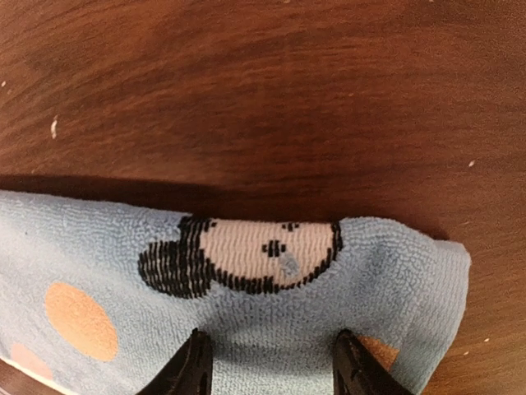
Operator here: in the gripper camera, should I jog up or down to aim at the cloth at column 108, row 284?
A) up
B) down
A

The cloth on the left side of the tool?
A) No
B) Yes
B

